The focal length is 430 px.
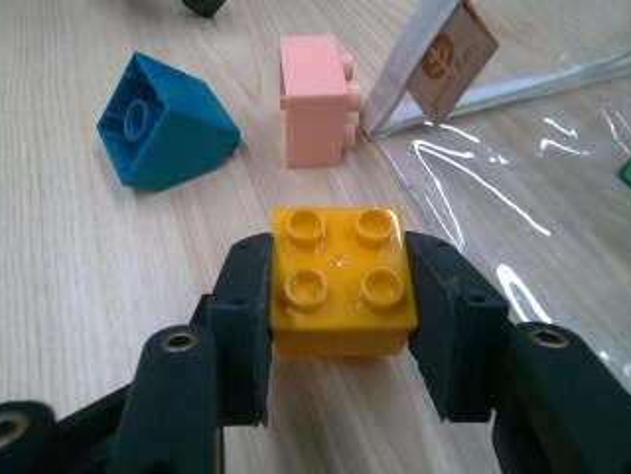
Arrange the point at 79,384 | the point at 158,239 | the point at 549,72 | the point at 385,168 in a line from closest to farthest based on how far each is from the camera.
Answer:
the point at 79,384 < the point at 158,239 < the point at 385,168 < the point at 549,72

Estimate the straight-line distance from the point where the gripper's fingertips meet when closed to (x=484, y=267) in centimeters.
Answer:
5.1

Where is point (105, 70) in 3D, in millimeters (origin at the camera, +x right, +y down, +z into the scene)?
(-89, -71, 179)

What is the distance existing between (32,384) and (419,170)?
0.443 feet

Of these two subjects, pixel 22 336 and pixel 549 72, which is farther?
pixel 549 72

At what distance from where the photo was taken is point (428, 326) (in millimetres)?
79

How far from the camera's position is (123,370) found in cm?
11.2

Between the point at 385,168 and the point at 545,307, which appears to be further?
the point at 385,168

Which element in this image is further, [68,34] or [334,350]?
[68,34]

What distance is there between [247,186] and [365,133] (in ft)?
0.161

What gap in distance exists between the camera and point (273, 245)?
9.3cm

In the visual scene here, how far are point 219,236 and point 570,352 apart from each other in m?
0.101

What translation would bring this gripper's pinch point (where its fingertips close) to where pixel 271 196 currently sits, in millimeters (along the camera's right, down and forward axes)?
(-21, -20, 33)

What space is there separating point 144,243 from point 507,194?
123 millimetres

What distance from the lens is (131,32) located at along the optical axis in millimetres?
194

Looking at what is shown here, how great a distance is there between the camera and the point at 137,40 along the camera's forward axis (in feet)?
0.627

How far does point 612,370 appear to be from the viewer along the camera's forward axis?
118mm

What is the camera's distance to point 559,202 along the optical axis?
0.492ft

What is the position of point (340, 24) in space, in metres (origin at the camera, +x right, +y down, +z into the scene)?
(0.012, -0.102, 0.207)

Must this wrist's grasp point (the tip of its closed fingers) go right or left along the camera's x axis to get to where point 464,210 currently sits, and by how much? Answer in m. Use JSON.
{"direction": "right", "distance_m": 0.044}

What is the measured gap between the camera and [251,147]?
0.518ft

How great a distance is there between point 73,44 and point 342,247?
173 mm

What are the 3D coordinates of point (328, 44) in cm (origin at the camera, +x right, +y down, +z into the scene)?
(0.4, -6.3, 14.0)

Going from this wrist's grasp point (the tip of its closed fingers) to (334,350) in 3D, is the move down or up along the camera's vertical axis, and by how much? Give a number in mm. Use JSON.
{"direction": "down", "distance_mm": 17}

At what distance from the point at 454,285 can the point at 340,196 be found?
3.08 inches

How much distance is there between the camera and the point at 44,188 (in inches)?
5.65

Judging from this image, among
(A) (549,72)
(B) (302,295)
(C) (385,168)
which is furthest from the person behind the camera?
(A) (549,72)
